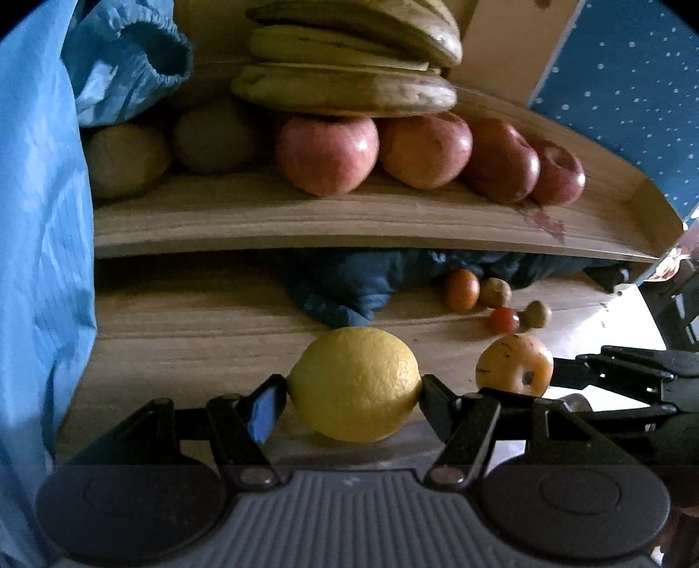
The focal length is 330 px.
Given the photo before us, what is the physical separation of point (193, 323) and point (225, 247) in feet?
0.217

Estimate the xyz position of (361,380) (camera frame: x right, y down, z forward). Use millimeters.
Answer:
(4, 31, 127)

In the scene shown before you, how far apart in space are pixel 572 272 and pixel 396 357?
304 mm

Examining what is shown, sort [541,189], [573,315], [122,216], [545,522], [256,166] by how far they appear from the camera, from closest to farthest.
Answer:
[545,522] < [122,216] < [256,166] < [541,189] < [573,315]

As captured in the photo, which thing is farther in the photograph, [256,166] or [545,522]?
[256,166]

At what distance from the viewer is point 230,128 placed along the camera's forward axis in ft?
0.545

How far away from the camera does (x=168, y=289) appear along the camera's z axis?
21.4cm

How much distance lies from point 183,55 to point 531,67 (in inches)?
10.91

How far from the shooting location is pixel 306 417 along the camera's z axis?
13.5cm

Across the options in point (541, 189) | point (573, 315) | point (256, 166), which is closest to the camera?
point (256, 166)

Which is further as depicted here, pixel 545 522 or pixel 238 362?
pixel 238 362

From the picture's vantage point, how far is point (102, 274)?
204 millimetres

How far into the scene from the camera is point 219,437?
0.074 m

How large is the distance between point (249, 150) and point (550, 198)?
0.254 metres

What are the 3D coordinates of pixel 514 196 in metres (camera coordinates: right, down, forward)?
(0.131, -0.086, 0.228)

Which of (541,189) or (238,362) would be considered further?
(541,189)

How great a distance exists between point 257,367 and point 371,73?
187mm

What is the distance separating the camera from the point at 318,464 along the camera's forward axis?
6.62 inches

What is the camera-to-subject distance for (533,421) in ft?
0.251

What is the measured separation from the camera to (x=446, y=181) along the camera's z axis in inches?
8.20

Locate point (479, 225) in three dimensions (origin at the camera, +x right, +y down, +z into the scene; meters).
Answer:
(0.094, -0.058, 0.223)

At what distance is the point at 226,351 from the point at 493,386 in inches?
6.57

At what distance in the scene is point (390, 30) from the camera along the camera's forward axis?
12.8 cm
